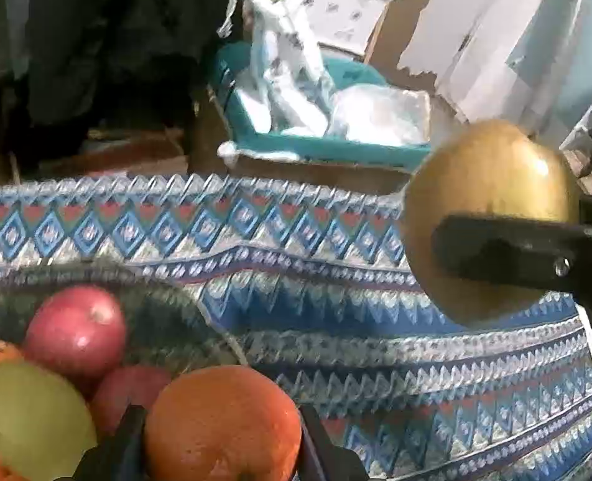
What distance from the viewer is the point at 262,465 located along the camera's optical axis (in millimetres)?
80

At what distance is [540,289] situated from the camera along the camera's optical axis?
0.288ft

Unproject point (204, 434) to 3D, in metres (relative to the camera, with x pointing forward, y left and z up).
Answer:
(0.081, 0.021, -0.046)

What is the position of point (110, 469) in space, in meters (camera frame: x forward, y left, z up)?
(0.067, 0.040, -0.051)

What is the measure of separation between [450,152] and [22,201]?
33.9 centimetres

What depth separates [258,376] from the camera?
0.335 feet

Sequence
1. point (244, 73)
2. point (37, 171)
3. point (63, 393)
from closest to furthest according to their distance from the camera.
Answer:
1. point (63, 393)
2. point (244, 73)
3. point (37, 171)

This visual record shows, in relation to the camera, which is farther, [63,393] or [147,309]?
[147,309]

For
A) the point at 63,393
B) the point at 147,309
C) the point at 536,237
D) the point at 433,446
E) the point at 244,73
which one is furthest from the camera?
the point at 244,73

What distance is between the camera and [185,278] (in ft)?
1.00

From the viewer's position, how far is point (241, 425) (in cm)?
8.4

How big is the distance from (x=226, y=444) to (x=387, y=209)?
1.244ft

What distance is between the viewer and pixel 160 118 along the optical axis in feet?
2.48

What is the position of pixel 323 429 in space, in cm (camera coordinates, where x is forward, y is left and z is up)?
(9.6, -0.9, -5.1)

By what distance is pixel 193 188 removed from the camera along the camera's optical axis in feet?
1.17

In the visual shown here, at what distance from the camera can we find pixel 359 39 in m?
0.74

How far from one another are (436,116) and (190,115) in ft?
4.66

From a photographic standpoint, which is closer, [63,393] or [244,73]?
[63,393]

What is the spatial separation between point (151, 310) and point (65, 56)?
37.3 centimetres

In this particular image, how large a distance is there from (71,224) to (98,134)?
20.92 inches

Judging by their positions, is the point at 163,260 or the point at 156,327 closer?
the point at 156,327

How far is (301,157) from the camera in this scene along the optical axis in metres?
0.55

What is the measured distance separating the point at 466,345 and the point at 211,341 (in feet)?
0.98
